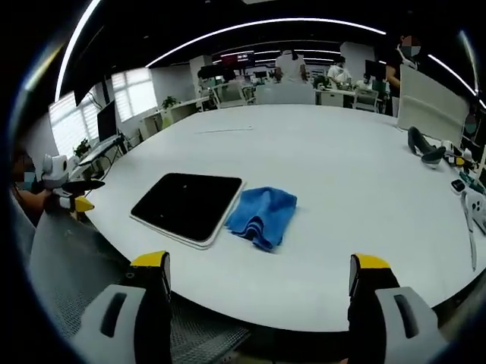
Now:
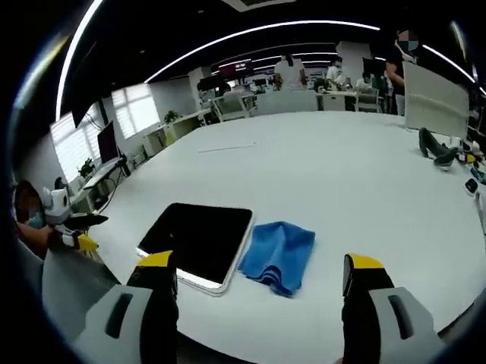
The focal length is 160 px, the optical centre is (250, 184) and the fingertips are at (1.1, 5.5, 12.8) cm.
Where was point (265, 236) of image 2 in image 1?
[252, 199]
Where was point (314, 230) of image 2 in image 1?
[295, 195]
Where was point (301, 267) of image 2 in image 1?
[282, 225]
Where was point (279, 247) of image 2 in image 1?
[264, 207]
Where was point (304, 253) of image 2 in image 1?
[286, 214]
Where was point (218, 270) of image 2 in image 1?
[205, 228]
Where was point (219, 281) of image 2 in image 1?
[205, 237]
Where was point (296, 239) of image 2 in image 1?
[279, 200]
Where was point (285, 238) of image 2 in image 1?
[270, 200]
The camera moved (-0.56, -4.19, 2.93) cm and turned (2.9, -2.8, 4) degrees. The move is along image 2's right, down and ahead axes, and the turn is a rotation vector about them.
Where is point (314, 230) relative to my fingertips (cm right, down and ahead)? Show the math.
In image 1: (295, 195)
Lens distortion: too large to triangulate
Depth ~ 22.9 cm
Right of the camera ~ 9.9 cm
Down from the camera ~ 7.3 cm
From the fingertips = (right, down, depth) - fingertips = (9.9, 7.3, 22.9) - (1.1, 5.5, 12.8) = (8.8, 1.8, 10.1) cm
Would the fingertips close on that exact spot? no
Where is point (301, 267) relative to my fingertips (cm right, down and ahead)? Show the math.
In image 1: (282, 225)
Lens distortion: too large to triangulate
Depth ~ 17.8 cm
Right of the camera ~ 6.4 cm
Down from the camera ~ 10.6 cm
From the fingertips = (right, down, depth) - fingertips = (6.4, 10.6, 17.8) - (1.1, 5.5, 12.8) = (5.3, 5.1, 5.0) cm
Would the fingertips close on that exact spot? no
